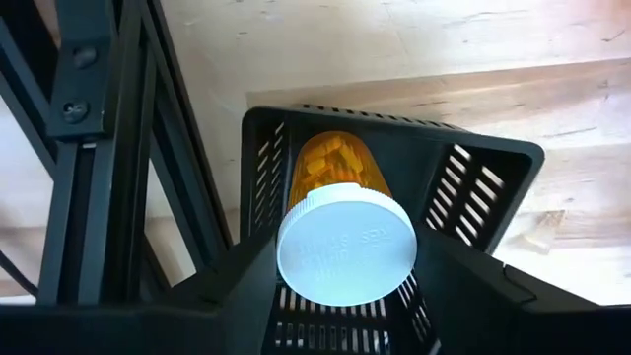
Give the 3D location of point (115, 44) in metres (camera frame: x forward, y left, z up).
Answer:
(0.110, 0.071, 0.047)

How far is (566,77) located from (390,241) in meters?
0.133

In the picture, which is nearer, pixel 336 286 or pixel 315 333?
pixel 336 286

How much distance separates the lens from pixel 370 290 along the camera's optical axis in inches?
4.30

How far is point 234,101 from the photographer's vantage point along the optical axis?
0.539 feet

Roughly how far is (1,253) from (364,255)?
0.254 metres

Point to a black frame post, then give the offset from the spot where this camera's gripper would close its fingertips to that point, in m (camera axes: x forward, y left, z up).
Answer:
(89,148), offset (-0.003, 0.088, 0.030)

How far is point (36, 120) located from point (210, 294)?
5.91 inches

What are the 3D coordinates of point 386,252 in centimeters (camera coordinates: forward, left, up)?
(10.3, -2.2, -2.3)

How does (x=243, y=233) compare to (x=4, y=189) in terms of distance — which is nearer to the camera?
(x=243, y=233)

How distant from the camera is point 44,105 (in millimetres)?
143

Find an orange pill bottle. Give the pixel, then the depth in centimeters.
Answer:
(333, 162), 12.4 centimeters

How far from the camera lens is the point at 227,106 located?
0.543 ft

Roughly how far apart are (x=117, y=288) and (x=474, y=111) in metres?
0.174

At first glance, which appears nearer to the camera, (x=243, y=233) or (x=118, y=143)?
(x=118, y=143)

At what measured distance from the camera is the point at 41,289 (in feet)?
0.317

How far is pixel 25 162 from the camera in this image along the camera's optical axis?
0.183 meters

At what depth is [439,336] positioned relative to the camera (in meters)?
0.088

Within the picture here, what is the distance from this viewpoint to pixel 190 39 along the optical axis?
5.87 inches

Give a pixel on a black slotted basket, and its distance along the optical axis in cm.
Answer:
[484,173], 14.5 cm
